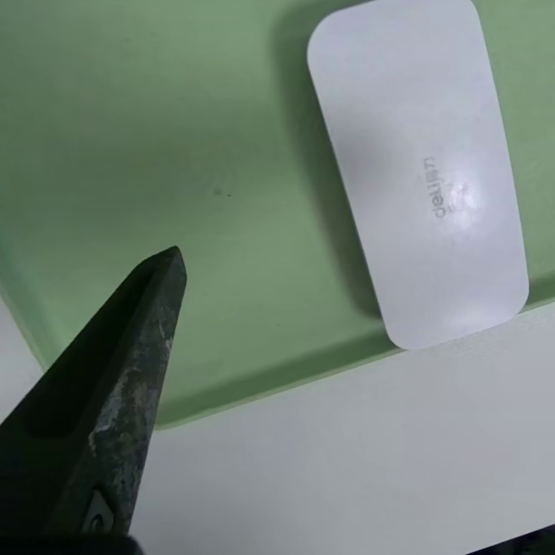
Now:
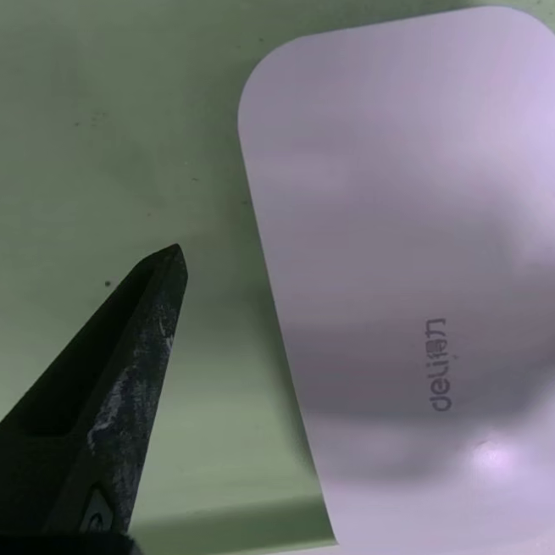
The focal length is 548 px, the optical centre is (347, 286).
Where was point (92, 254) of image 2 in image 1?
[210, 173]
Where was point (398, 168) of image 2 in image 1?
[396, 75]
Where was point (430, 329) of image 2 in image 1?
[426, 163]
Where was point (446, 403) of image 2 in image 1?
[442, 212]
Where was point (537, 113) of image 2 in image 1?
[463, 36]
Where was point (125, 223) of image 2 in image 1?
[230, 149]
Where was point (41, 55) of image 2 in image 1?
[177, 51]
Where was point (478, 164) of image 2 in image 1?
[437, 67]
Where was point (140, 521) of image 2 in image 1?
[247, 372]
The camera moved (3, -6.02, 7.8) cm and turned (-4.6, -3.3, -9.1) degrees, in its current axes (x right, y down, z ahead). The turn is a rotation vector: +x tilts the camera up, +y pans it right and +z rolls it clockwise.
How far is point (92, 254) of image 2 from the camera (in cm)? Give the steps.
Match in image 1: (210, 173)
Lens distortion: small
With the camera's turn undone = (210, 173) rotated by (4.6, 3.3, 9.1) degrees = (264, 110)
Parallax in x = 264 − 92 = 172 px
Pixels from centre = 264 − 347 = -83 px
Depth = (focal length × move right − pixels from centre × move ahead) / parallax = (548 × 3 − (-83) × 7.8) / 172 = (1644 − (-647.4)) / 172 = 2291.4 / 172 = 13.3 cm
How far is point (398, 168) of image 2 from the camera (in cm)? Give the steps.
Match in image 1: (396, 75)
Lens distortion: small
With the camera's turn undone = (396, 75) rotated by (4.6, 3.3, 9.1) degrees = (468, 34)
Parallax in y = 34 − 168 = -134 px
Pixels from centre = 34 − 286 = -252 px
Depth = (focal length × move down − pixels from centre × move ahead) / parallax = (548 × (-6.02) − (-252) × 7.8) / (-134) = (-3298.96 − (-1965.6)) / (-134) = -1333.36 / (-134) = 10.0 cm
